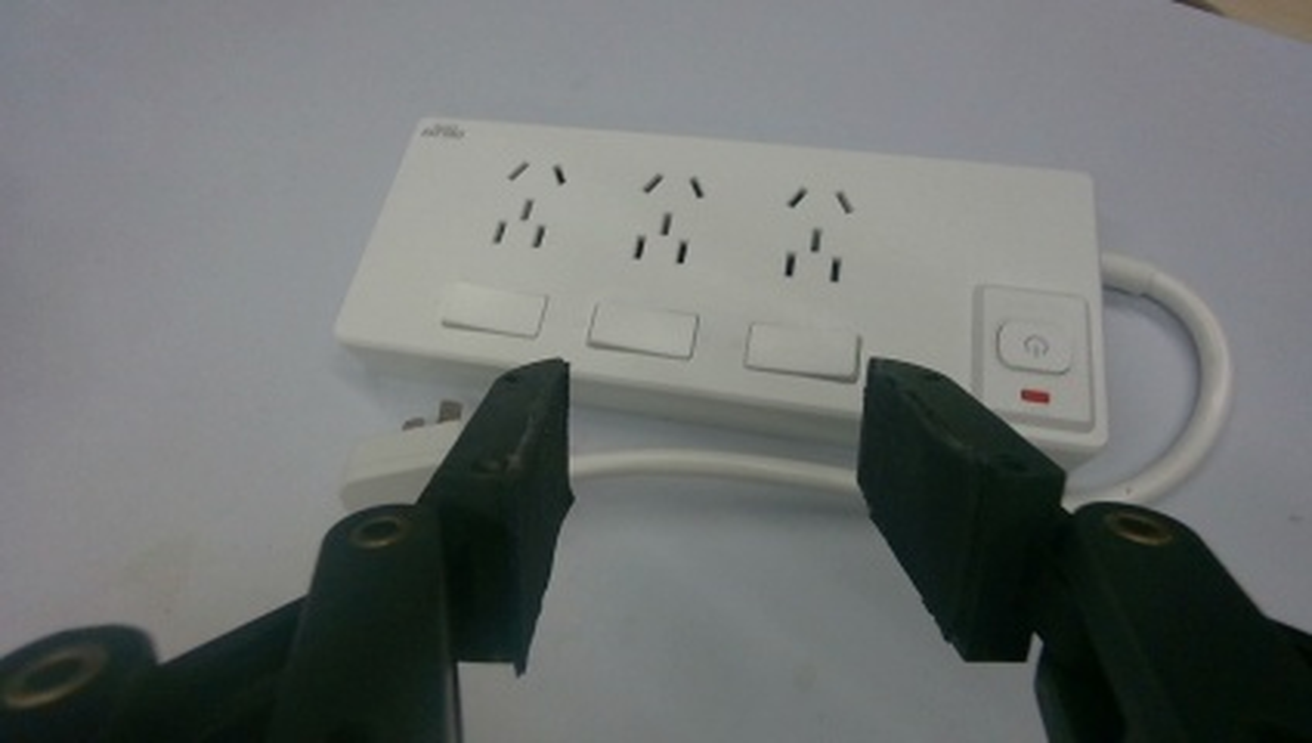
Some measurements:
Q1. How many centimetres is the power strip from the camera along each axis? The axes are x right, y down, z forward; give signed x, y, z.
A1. (2.1, -2.2, 18.9)

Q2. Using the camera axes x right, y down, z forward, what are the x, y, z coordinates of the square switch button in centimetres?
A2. (9.7, -0.7, 17.1)

